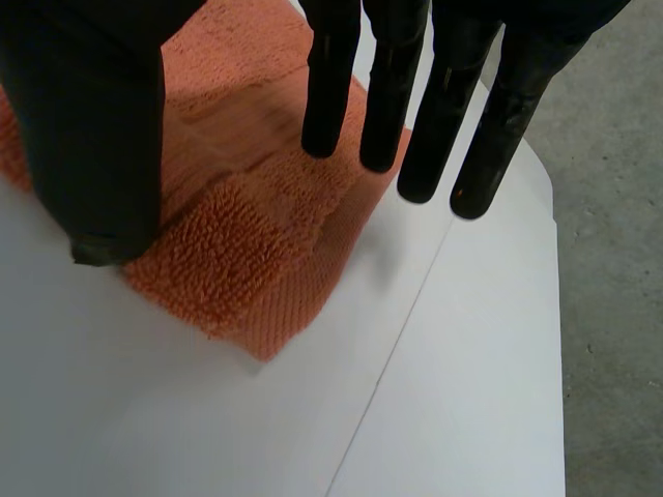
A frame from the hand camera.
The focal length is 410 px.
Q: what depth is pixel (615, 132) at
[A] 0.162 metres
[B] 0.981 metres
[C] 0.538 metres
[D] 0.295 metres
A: C
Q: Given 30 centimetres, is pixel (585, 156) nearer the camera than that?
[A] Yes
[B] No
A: B
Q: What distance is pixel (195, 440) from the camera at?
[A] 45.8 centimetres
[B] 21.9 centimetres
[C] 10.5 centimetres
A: C
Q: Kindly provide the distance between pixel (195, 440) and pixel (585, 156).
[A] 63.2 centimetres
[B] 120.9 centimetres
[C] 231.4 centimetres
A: A
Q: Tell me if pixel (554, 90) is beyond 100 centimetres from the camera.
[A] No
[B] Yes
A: A
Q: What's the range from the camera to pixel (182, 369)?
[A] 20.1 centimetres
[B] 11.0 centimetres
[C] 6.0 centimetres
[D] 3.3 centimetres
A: B
